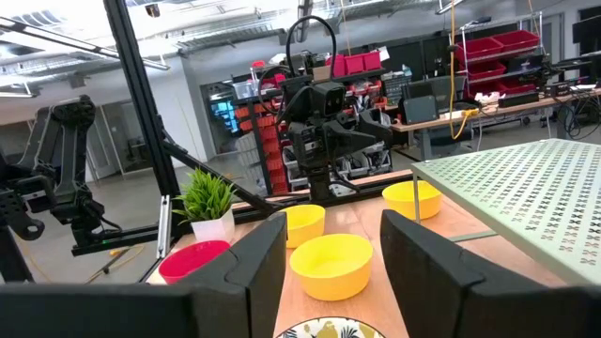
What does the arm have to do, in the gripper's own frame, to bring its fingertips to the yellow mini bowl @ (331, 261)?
right: 33 mm, down: 240 mm and forward: 293 mm
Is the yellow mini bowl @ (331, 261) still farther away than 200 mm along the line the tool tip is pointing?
yes
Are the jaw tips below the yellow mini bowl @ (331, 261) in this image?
no
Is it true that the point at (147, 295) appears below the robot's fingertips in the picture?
yes
